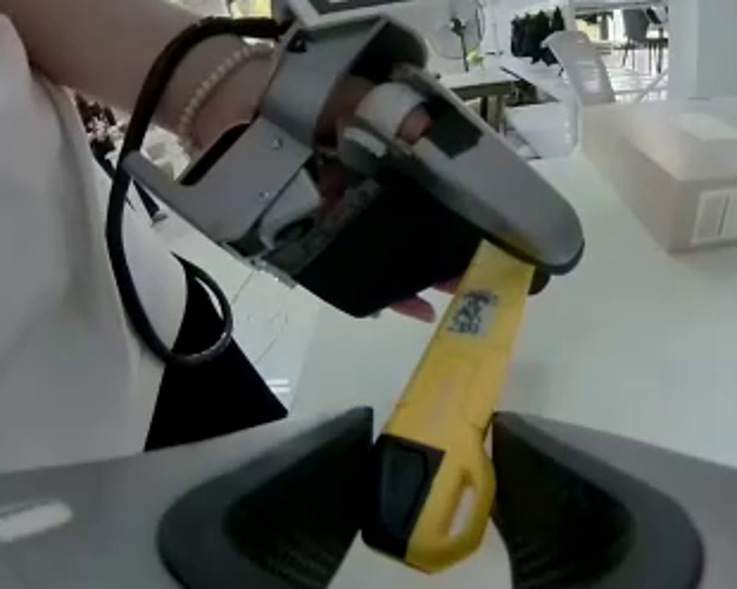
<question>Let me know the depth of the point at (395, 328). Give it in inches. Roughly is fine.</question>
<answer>9 inches.</answer>
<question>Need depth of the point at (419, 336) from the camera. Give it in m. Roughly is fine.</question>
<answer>0.22 meters.</answer>
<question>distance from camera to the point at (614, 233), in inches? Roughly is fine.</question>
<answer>9 inches.</answer>
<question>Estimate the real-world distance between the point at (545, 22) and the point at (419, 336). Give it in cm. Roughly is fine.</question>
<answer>173 centimeters.</answer>
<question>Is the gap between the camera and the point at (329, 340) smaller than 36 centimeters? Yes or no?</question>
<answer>Yes.</answer>
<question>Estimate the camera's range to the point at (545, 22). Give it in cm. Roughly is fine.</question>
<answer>118 centimeters.</answer>
